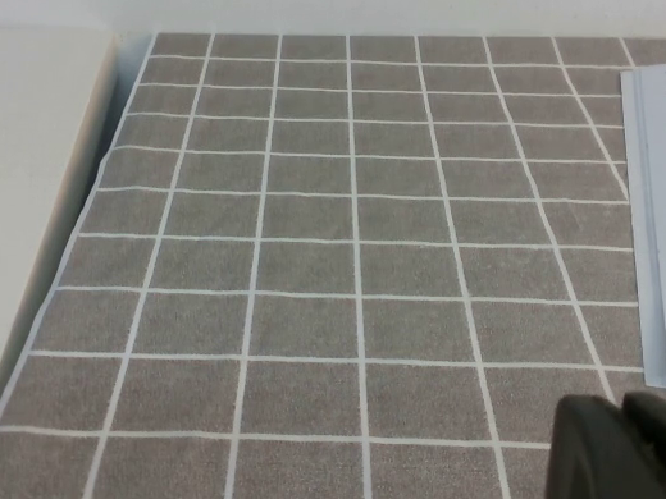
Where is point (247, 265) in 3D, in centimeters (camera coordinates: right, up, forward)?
(-4.2, -0.8, 38.0)

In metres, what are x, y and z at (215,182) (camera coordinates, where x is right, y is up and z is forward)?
(-0.067, 0.038, 0.435)

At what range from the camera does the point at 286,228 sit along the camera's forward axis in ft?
1.325

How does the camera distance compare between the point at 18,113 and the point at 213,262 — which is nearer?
the point at 213,262

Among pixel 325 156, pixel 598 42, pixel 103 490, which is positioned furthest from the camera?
pixel 598 42

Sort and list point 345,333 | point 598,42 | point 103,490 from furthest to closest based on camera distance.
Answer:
point 598,42, point 345,333, point 103,490

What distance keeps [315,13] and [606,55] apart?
0.213m

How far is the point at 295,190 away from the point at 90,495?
0.206 metres

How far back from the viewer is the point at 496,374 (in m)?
0.330

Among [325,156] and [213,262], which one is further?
[325,156]

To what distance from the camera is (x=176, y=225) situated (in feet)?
1.325

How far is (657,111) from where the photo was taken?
500 mm

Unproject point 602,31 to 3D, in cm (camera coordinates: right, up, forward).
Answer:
(20.2, 16.4, 58.4)

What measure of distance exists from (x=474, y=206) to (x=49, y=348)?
22.9cm

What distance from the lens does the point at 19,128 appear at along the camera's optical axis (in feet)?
1.554

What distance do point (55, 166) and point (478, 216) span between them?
242mm

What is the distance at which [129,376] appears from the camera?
0.324 metres

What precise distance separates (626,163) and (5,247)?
347 millimetres

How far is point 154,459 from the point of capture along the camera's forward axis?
293mm

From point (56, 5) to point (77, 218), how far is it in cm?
22.5

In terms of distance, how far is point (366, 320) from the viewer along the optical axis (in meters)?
0.353

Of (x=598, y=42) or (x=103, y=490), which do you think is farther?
(x=598, y=42)

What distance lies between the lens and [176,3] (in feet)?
1.863
